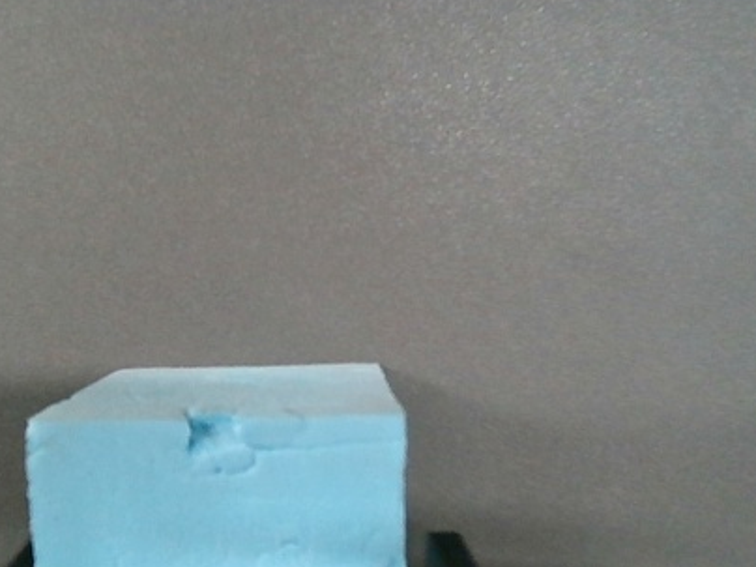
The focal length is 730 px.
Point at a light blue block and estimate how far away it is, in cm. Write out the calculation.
Pixel: (219, 506)
Endpoints: (36, 561), (403, 561)
Span in pixels = 403 - 36 = 367 px
Real span ≈ 5.4 cm
Depth = focal length * real span / span in pixels = 730 * 5.4 / 367 = 10.7 cm
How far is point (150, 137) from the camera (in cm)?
17.0
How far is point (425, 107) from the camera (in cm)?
16.7
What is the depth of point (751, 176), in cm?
16.5
